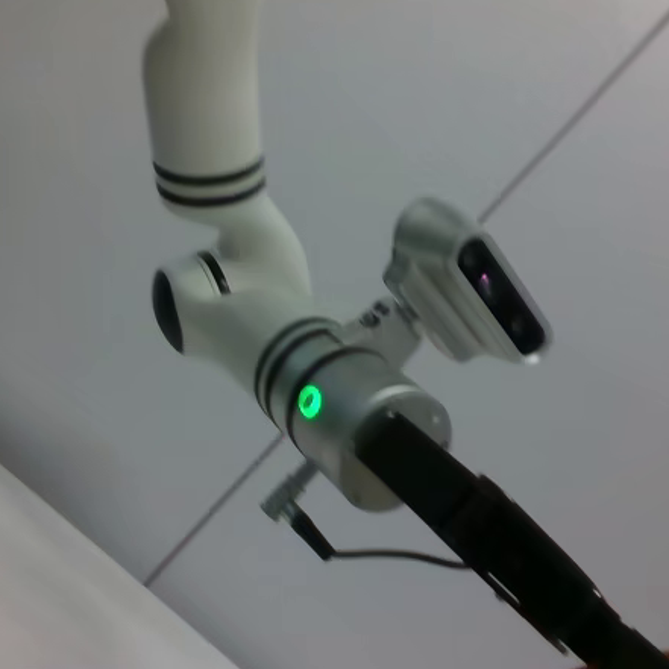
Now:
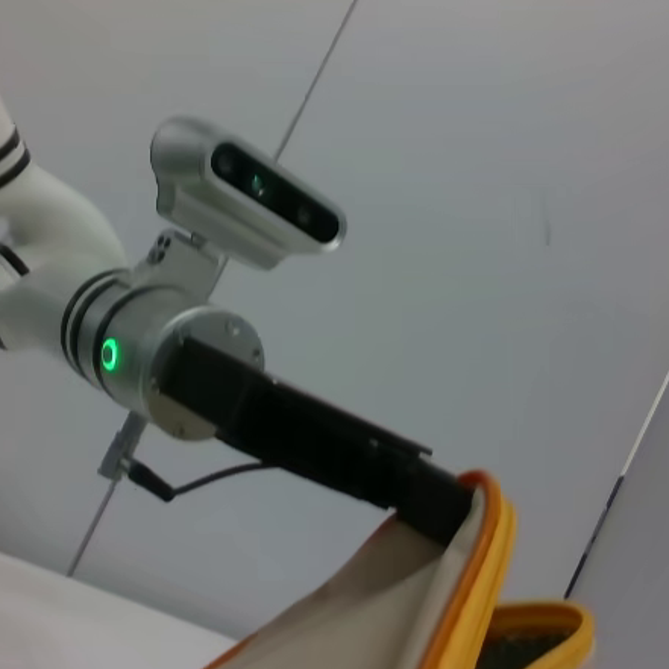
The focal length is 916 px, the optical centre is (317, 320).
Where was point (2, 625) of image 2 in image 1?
[88, 613]
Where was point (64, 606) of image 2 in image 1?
[142, 612]
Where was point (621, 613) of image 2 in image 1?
out of view
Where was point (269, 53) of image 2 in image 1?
[475, 140]
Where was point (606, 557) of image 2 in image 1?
out of view
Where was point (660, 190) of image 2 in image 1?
out of view
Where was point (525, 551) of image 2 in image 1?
out of view
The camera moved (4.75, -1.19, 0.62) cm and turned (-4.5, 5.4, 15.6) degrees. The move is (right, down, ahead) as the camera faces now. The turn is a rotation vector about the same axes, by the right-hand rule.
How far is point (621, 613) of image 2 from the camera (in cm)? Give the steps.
Match in image 1: out of view, so can't triangulate
Depth by eye ≈ 83.4 cm
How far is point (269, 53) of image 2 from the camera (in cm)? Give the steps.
Match in image 1: (475, 140)
Lens distortion: small
Without the rotation = (475, 140) rotated by (4.5, -5.4, -15.6) degrees = (326, 42)
Shift in x = 326 - 269 = 57 px
Pixels from centre = 326 - 317 = 9 px
Depth = (focal length · move right - pixels from centre · move ahead) / shift = (916 · 4.75 - 9 · 0.62) / 57 = (4351 - 5.58) / 57 = 4345.42 / 57 = 76.2 cm
